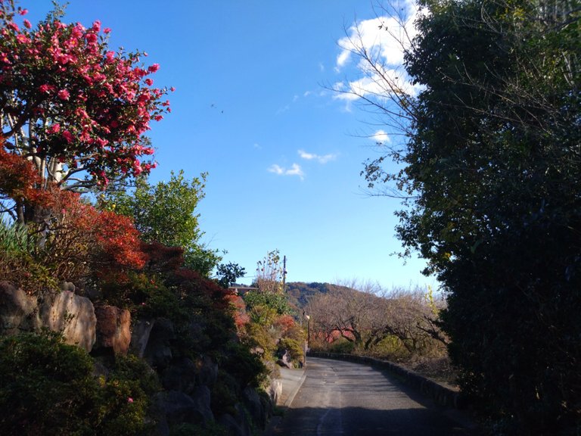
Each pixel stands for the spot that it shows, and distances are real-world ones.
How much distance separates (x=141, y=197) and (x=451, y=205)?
29.0 feet

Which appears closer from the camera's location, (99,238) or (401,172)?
(99,238)

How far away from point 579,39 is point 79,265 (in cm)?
720

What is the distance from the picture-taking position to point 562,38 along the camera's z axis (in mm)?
6762

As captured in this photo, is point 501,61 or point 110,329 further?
point 501,61

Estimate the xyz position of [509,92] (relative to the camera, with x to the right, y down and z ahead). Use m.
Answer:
(3.75, -2.14, 8.32)

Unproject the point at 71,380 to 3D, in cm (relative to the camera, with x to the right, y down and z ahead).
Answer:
(-203, 150, 450)

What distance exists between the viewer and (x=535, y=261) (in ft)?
19.4

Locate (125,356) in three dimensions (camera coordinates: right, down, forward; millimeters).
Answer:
(-2088, 1753, 6137)

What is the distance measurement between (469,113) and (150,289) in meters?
6.88

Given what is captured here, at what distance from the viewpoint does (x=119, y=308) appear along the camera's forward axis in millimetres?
6738

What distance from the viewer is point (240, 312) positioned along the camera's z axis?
19484mm

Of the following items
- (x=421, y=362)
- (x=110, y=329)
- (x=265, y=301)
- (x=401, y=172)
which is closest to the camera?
(x=110, y=329)

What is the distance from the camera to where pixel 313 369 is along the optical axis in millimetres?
28594

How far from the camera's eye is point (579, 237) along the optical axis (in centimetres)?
561

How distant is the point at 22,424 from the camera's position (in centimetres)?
401

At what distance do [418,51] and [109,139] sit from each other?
6933mm

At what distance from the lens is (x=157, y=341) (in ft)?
24.1

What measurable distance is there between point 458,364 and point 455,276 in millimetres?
4950

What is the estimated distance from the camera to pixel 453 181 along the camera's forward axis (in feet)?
29.9

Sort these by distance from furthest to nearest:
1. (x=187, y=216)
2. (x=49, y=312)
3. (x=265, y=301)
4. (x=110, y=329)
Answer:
(x=265, y=301), (x=187, y=216), (x=110, y=329), (x=49, y=312)

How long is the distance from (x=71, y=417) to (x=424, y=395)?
14028 mm

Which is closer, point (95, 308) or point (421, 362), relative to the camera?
point (95, 308)
